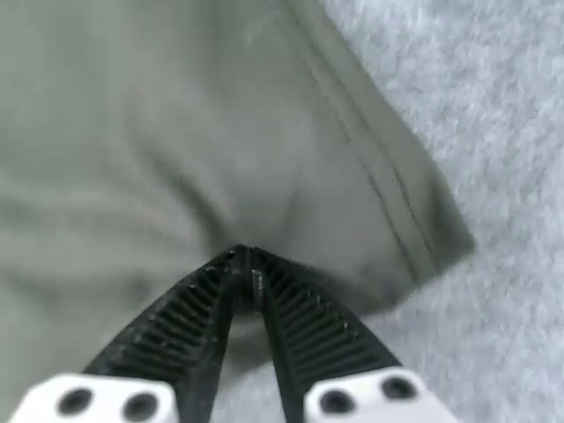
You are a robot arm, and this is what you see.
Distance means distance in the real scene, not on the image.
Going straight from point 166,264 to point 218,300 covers 0.041 m.
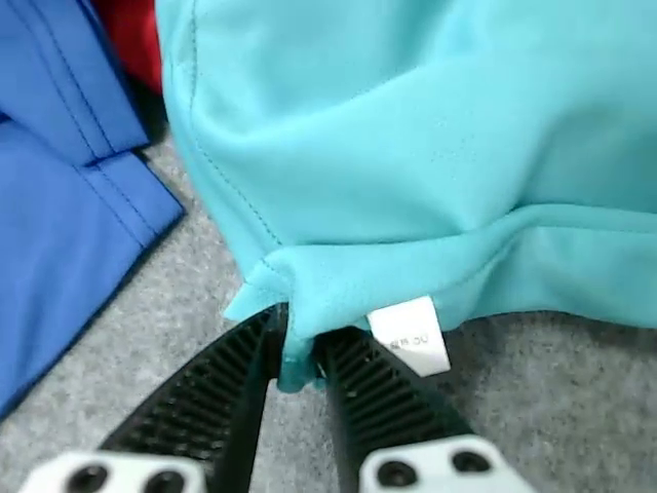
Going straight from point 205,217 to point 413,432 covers 0.097 m.
